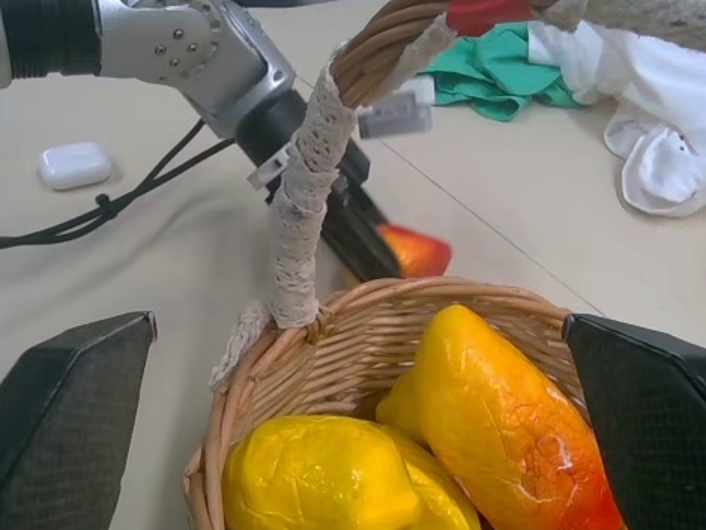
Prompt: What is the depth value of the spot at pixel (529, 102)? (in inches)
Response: 25.3

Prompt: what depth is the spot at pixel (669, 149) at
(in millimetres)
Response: 521

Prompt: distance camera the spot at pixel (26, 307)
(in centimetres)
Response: 34.0

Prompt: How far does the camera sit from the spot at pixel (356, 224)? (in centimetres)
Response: 33.2

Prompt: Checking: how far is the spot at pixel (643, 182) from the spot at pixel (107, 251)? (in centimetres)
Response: 42.9

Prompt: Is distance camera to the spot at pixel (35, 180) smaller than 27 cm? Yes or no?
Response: no

